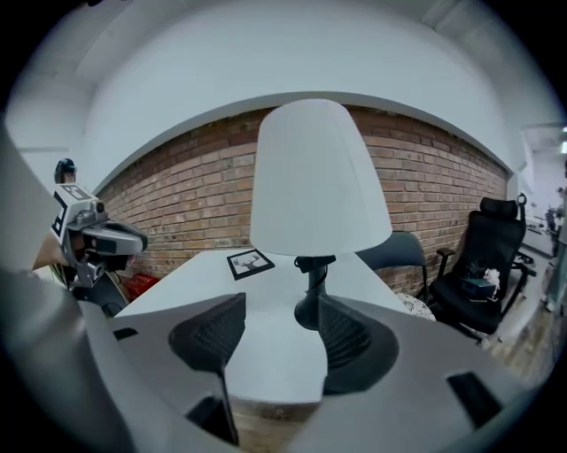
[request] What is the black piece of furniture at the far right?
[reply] It is a black office chair with armrests and a headrest.
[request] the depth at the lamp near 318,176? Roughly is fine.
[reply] 12 cm
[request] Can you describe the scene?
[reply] A gripper with two dark, ridged fingers reaches over a white table holding a lamp and a flat, dark-bordered square with a black-and-white pattern. Behind the table is a brick wall with a white wall above it. There are dark chairs to the right and another gripper-like device on the left.
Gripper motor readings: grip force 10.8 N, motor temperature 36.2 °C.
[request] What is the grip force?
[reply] 10.8 N
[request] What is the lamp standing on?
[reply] A white table.
